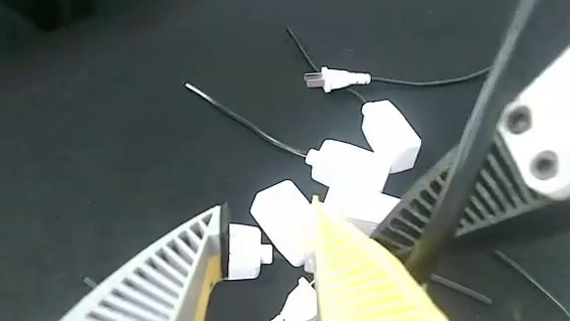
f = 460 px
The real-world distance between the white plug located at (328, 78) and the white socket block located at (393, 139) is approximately 8cm.
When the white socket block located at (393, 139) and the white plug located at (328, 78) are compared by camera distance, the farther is the white plug.
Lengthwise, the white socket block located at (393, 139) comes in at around 6cm.
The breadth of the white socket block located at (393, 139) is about 3cm.
